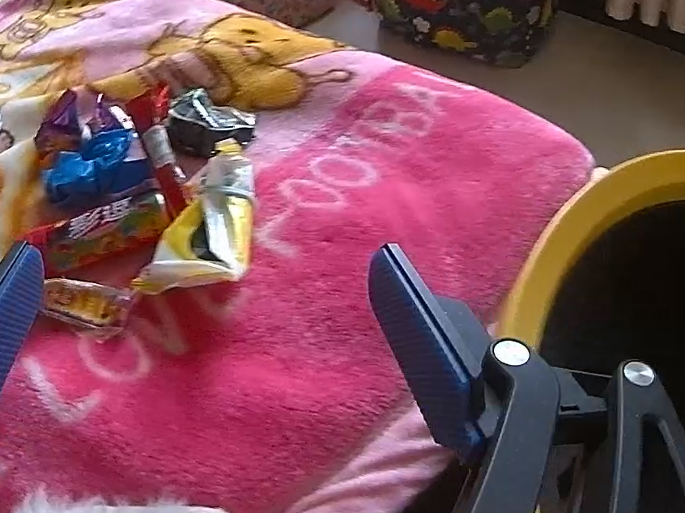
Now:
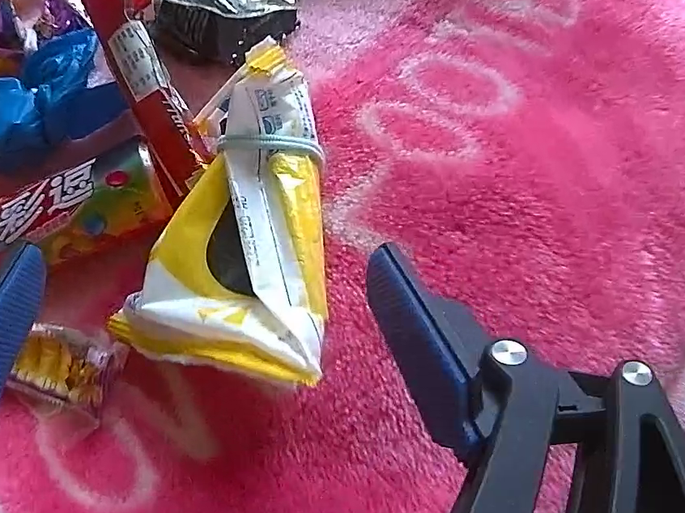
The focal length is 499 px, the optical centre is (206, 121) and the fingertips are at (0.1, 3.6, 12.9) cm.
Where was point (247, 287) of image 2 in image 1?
[209, 256]
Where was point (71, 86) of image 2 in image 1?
[117, 160]
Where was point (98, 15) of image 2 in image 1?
[136, 122]
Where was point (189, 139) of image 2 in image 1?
[184, 192]
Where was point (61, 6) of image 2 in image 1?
[106, 113]
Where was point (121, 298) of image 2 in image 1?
[138, 270]
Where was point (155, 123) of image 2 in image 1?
[166, 181]
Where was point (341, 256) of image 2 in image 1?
[261, 252]
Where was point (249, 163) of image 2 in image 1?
[215, 200]
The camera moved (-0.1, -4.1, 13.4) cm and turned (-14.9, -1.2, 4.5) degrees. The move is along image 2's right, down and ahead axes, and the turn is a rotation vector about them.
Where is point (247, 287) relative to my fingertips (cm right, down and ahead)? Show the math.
In image 1: (209, 256)
Lens distortion: small
Corrected for the turn = (209, 256) rotated by (14.9, 1.2, -4.5) degrees = (224, 122)
Parallax in y = 122 - 287 = -165 px
Pixels from centre = 122 - 121 = 1 px
Depth = (focal length * move down - pixels from centre * move ahead) / parallax = (499 * (-4.1) - 1 * 13.4) / (-165) = (-2045.9 - 13.4) / (-165) = -2059.3 / (-165) = 12.5 cm
Right of the camera ~ 1.1 cm
Down from the camera ~ 4.3 cm
Offset = (right, down, depth) - fingertips = (1.1, 4.3, 12.5) - (0.1, 3.6, 12.9) = (1.0, 0.7, -0.4) cm
Would closing now pinch that exact spot? yes
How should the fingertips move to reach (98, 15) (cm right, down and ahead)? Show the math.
In image 1: (136, 122)
Lens distortion: too large to triangulate
Estimated depth ~ 18.0 cm
Right of the camera = (x - centre x) * depth / focal length = (98 - 206) * 18.0 / 499 = -3.9 cm
Down from the camera = (y - centre y) * depth / focal length = (15 - 121) * 18.0 / 499 = -3.8 cm
Offset = (right, down, depth) - fingertips = (-3.9, -3.8, 18.0) - (0.1, 3.6, 12.9) = (-4.0, -7.4, 5.1) cm
Would closing now pinch that exact spot? no
